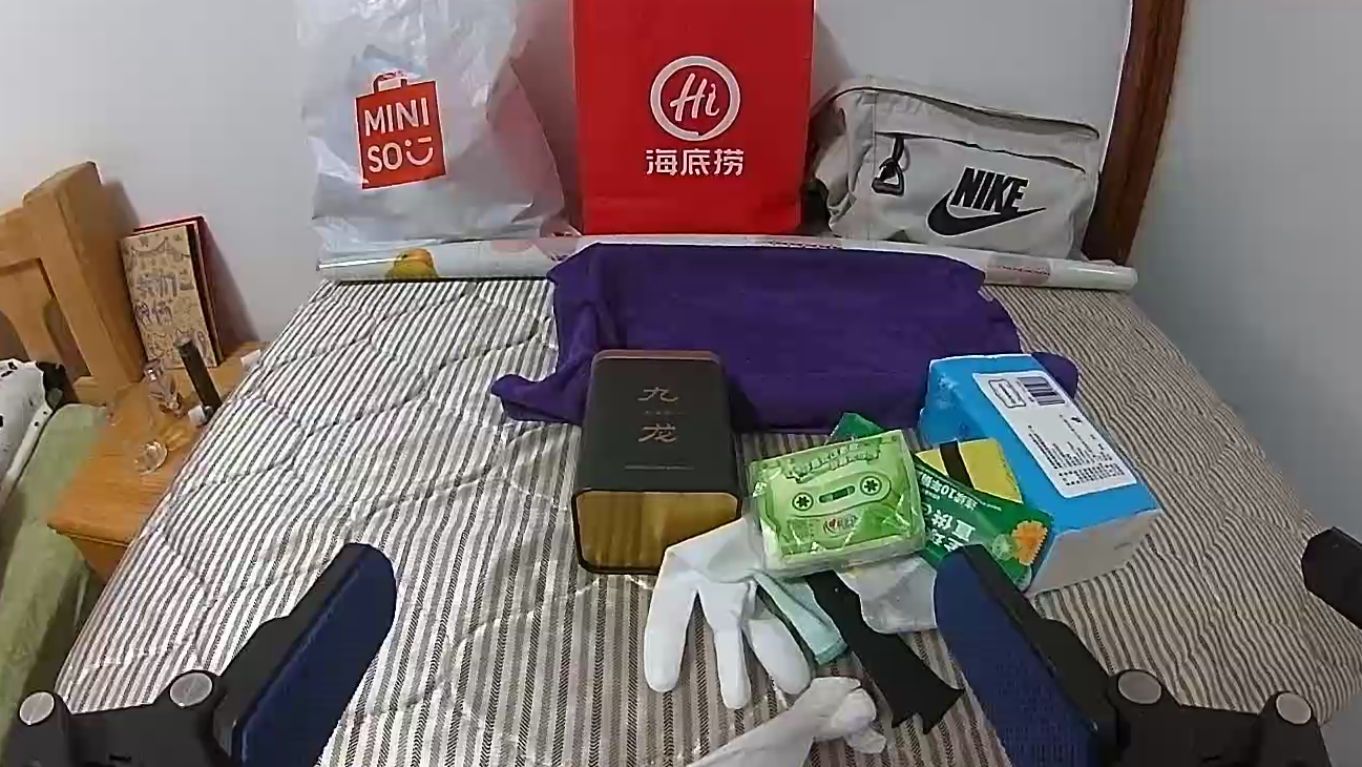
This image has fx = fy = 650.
The green tissue pack at [837, 505] vs the white plastic bag at [423, 130]: smaller in real life is the green tissue pack.
In terms of distance from the viewer, the white plastic bag at [423, 130] is, compared with the green tissue pack at [837, 505], farther.
from the camera's view, the green tissue pack at [837, 505] is, relative to the white plastic bag at [423, 130], on the right.
Left/right direction to push the grey pouch at [907, 164] to the white plastic bag at [423, 130]: left.
the green tissue pack at [837, 505] is the destination; in depth from the camera, the grey pouch at [907, 164] goes closer
In image terms, the vertical direction the grey pouch at [907, 164] must move to reach the green tissue pack at [837, 505] is down.
In image terms, the vertical direction the green tissue pack at [837, 505] must move to reach the white plastic bag at [423, 130] is up.
